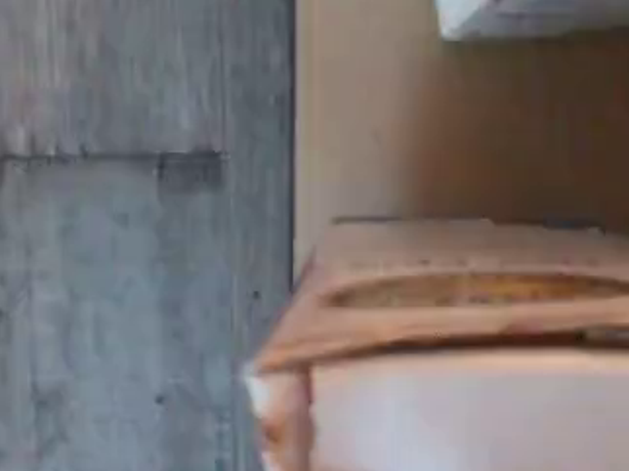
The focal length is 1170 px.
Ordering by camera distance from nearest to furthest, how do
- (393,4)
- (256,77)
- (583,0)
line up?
(583,0), (393,4), (256,77)

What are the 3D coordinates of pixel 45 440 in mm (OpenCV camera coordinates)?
(-88, 67, 390)

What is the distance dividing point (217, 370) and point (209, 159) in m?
0.070

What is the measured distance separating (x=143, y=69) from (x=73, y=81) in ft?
0.076

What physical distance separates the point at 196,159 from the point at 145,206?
23 mm

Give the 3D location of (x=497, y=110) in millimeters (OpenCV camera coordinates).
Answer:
(47, -32, 304)

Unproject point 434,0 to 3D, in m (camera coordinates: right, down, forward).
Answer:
(0.031, -0.061, 0.303)

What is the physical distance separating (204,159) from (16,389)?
0.321 feet

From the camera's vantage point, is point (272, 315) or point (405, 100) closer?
point (405, 100)

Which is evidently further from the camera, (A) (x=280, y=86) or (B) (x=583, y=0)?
(A) (x=280, y=86)

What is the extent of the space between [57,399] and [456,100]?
173 millimetres

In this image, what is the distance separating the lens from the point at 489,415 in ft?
0.346

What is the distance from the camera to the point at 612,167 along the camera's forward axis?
0.305 meters

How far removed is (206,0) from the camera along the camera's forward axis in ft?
1.255

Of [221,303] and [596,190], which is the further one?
[221,303]

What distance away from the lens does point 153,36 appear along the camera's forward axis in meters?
0.383

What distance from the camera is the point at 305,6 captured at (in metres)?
0.304

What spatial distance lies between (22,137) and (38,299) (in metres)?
0.053

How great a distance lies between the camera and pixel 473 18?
25.3 centimetres

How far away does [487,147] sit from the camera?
1.000 feet

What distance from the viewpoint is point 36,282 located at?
38.7 centimetres

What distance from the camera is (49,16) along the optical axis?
38.3 centimetres

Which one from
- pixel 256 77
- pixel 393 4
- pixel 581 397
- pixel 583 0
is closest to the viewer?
pixel 581 397
